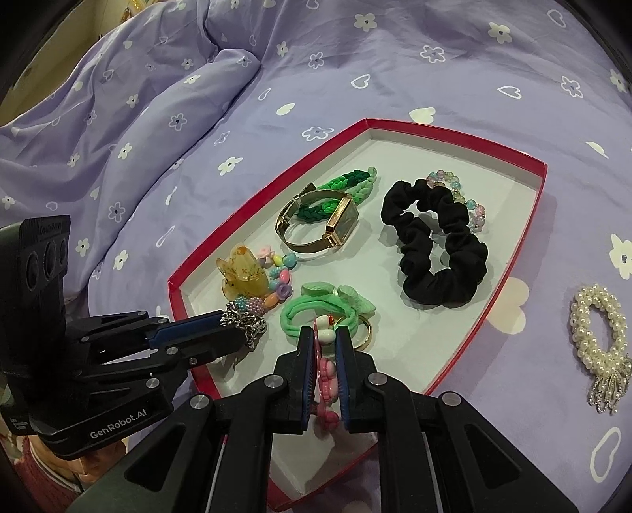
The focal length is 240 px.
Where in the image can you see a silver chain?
(247, 325)

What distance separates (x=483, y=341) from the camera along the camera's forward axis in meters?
0.104

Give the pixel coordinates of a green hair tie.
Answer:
[319, 312]

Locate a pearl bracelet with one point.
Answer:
(600, 339)

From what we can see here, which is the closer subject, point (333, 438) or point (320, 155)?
point (333, 438)

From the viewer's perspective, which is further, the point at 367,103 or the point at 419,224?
the point at 367,103

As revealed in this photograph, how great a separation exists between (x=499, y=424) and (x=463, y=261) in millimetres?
90

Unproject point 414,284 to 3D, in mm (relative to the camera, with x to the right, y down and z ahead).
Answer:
(52, 8, 128)

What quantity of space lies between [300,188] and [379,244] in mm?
115

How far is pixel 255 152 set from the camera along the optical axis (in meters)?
0.319

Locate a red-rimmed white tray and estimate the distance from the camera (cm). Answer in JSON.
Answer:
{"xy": [252, 212], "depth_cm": 22.5}

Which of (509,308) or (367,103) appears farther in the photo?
(367,103)

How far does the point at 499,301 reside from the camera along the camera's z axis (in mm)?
112

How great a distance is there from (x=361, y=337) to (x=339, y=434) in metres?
0.057

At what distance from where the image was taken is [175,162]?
17.78 inches

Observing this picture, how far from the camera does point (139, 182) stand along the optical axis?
1.305 feet

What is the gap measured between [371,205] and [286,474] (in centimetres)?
20.1

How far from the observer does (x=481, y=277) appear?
0.114 meters

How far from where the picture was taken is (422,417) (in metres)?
0.064

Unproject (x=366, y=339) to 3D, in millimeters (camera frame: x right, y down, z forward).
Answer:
(25, 38, 129)

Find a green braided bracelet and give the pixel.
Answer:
(344,187)

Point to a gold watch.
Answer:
(319,224)

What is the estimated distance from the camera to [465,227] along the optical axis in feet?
0.420
